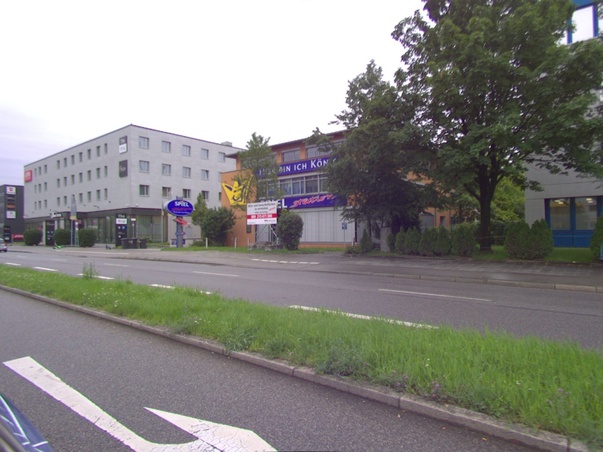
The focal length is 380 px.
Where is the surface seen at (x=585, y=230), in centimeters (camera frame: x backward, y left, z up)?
(-2124, -1623, -26)

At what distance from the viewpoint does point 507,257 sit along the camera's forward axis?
16.1 meters

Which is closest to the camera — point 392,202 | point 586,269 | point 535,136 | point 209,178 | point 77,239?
point 586,269

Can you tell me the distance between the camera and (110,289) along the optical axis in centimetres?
883

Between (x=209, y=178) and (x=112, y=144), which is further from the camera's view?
(x=209, y=178)

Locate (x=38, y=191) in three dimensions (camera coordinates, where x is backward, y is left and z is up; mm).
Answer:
(-71957, 49698, 6343)

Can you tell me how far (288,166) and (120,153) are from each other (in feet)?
91.9

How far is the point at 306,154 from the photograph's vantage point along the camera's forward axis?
36.6m

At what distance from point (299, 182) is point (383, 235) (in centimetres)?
1508

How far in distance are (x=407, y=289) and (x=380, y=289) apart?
81 cm

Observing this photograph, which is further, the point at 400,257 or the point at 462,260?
the point at 400,257

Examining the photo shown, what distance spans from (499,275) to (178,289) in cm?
1062

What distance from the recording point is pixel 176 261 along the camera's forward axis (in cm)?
2370

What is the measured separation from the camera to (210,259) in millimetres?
24321

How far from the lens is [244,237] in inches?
1532

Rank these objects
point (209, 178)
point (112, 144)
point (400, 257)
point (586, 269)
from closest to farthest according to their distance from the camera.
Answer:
point (586, 269)
point (400, 257)
point (112, 144)
point (209, 178)

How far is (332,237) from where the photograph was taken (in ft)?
104

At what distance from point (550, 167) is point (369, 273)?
35.5ft

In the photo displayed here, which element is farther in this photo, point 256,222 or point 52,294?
point 256,222

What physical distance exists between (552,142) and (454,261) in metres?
6.30

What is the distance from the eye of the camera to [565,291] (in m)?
10.3

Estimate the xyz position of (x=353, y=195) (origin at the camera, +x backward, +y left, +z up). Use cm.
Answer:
(-2120, -293, 168)

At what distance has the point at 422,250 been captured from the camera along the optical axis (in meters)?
18.3
